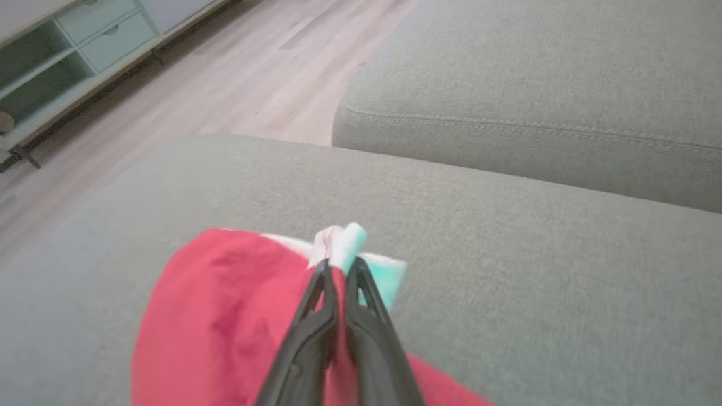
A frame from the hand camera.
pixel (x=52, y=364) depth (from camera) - 24 cm
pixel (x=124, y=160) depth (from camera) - 134 cm
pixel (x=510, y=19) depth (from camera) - 47 cm
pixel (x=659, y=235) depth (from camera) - 22 cm
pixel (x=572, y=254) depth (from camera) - 21 cm
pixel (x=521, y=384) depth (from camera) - 16 cm
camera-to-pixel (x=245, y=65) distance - 172 cm
